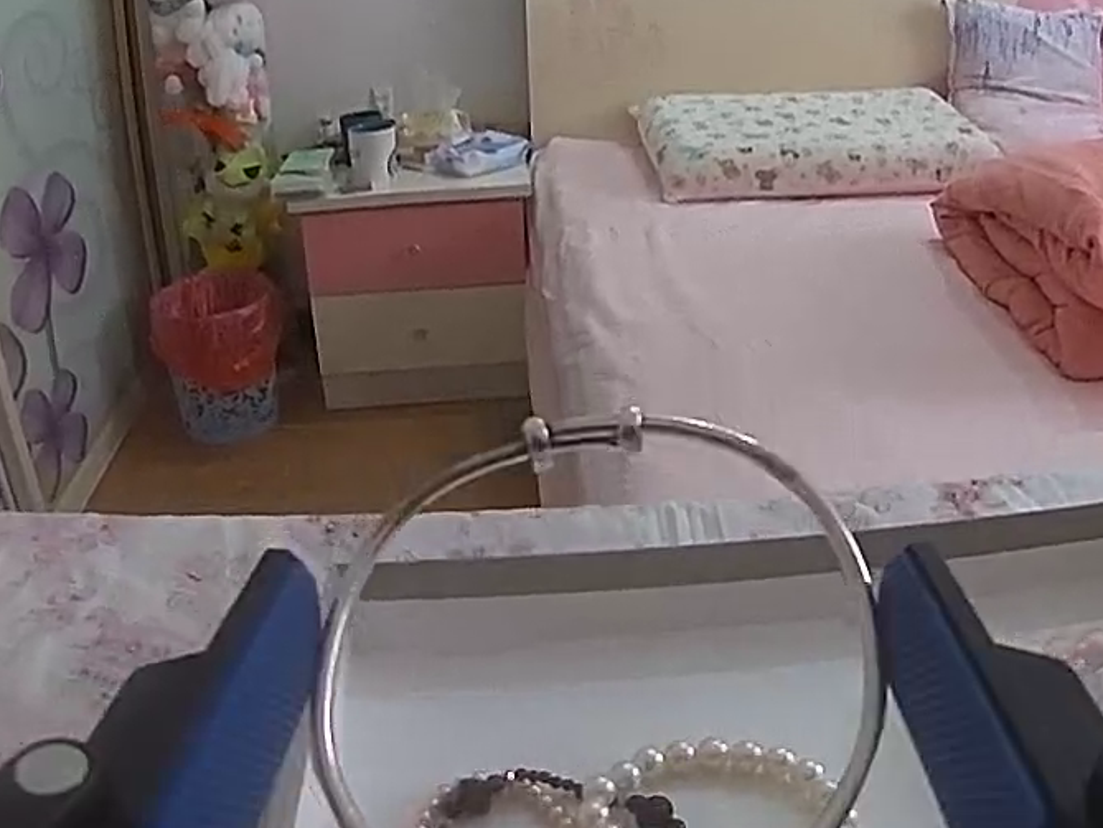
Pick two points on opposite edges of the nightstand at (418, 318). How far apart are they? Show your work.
Real size ≈ 46.2 cm
Opposite edges: (408, 171), (424, 400)
Size in pixels = √((424 - 408)² + (400 - 171)²) = 230 px
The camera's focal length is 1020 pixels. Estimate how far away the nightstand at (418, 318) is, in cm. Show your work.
Distance from the camera = focal length × real size / size in pixels = 1020 × 46.2 / 230 = 204.9 cm
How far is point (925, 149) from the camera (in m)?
1.773
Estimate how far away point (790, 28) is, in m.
2.103
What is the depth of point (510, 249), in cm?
191.7
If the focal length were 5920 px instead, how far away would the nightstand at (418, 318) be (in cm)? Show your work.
Distance from the camera = focal length × real size / size in pixels = 5920 × 46.2 / 230 = 1189.1 cm
